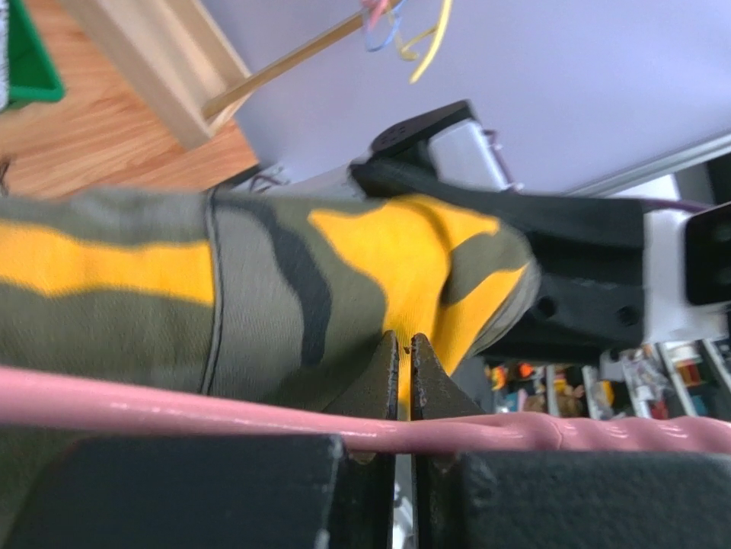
[INFO] the spot at (221, 334) camera range: 12.3cm
[INFO] the camouflage cloth @ (144, 286) camera range: 11.8cm
[INFO] the spot at (613, 214) camera range: 18.5cm
[INFO] the spot at (68, 147) camera range: 64.5cm
[INFO] the spot at (570, 399) camera range: 433.3cm
[INFO] the spot at (482, 122) camera range: 88.3cm
